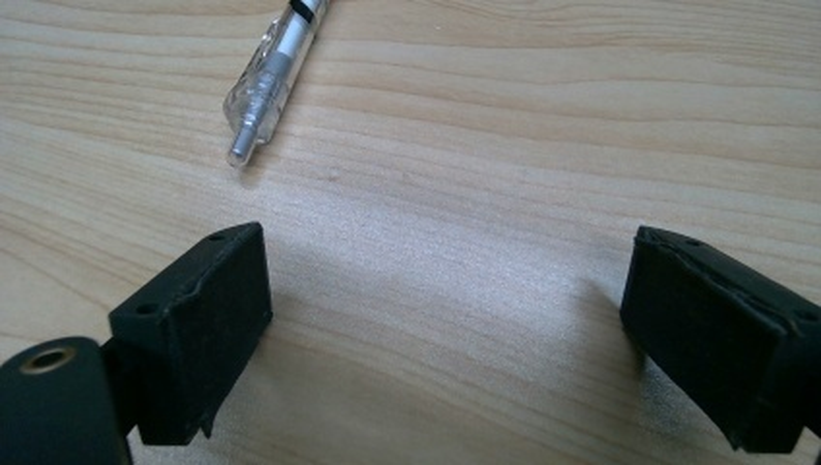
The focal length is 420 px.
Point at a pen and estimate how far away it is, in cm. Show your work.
Position in the image: (258, 95)
Opposite edges: (246, 68), (291, 87)
Size in the image = √((291 − 246)² + (87 − 68)²) = 49 px
Physical size ≈ 1.4 cm
Depth = focal length × physical size / size in the image = 420 × 1.4 / 49 = 12.0 cm
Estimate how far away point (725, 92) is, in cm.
13.4
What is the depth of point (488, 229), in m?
0.11
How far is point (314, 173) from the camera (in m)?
0.12
